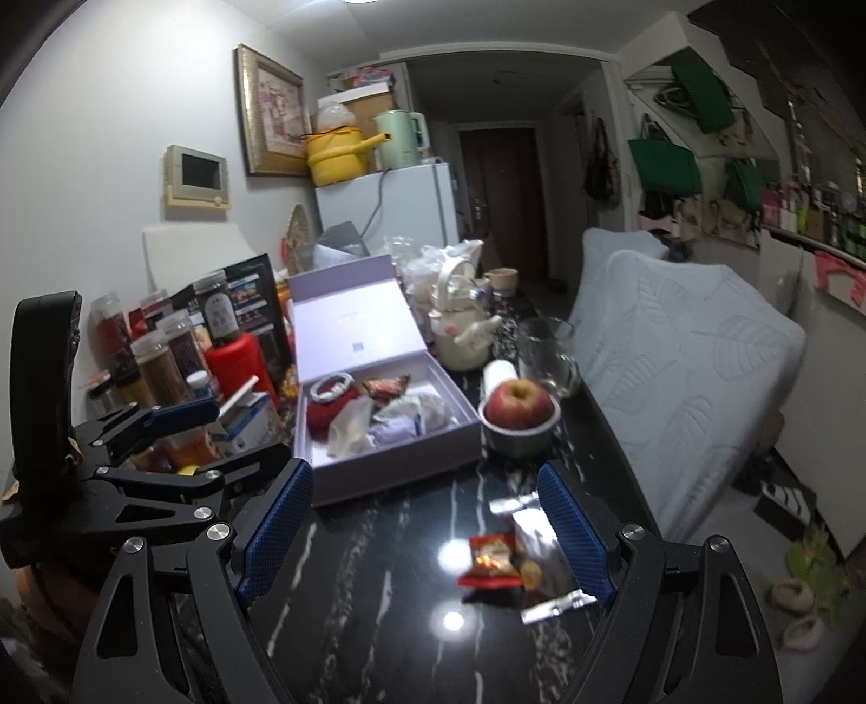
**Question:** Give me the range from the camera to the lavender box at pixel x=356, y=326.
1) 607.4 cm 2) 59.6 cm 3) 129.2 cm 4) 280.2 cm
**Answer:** 2

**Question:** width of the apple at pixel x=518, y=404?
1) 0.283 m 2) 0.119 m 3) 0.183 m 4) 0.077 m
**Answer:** 4

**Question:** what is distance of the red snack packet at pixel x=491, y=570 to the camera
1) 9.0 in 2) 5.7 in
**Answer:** 1

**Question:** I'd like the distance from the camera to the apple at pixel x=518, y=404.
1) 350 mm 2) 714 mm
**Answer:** 1

